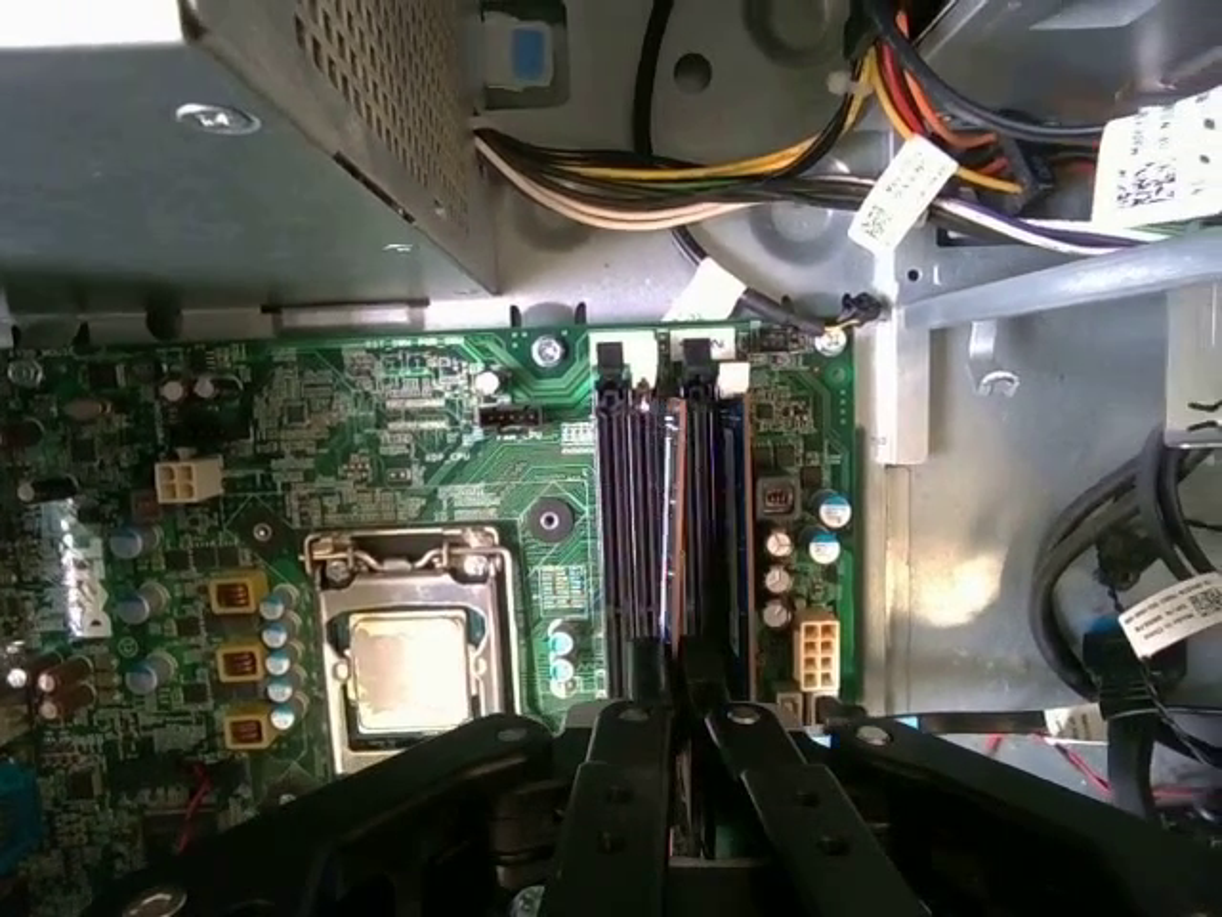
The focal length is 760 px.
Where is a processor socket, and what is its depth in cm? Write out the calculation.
Position in the image: (417, 612)
Edge pixels: (323, 654), (516, 627)
Span in the image = √((516 - 323)² + (654 - 627)²) = 195 px
Real span ≈ 5.1 cm
Distance from the camera = focal length × real span / span in the image = 760 × 5.1 / 195 = 19.9 cm
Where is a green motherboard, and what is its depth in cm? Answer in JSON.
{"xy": [201, 495], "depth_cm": 18.6}
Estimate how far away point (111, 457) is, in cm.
19.2
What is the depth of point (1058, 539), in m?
0.212
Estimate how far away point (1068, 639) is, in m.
0.217
